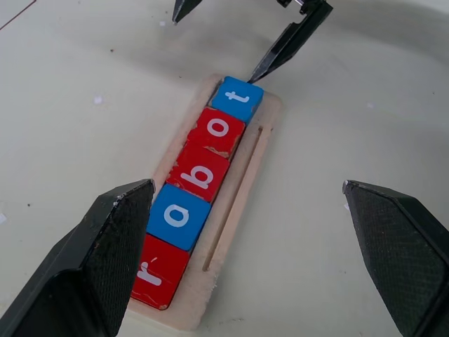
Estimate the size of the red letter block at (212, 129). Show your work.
True size ≈ 3.1 cm
Endpoints: (197, 122), (237, 141)
Apparent size = √((237 - 197)² + (141 - 122)²) = 44 px
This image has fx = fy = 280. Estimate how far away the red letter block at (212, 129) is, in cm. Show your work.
Distance from the camera = focal length × true size / apparent size = 280 × 3.1 / 44 = 19.7 cm
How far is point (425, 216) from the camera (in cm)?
6.8
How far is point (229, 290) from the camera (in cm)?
15.7
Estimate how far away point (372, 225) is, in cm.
8.3
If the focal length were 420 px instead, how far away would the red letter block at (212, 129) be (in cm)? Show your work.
Distance from the camera = focal length × true size / apparent size = 420 × 3.1 / 44 = 29.6 cm
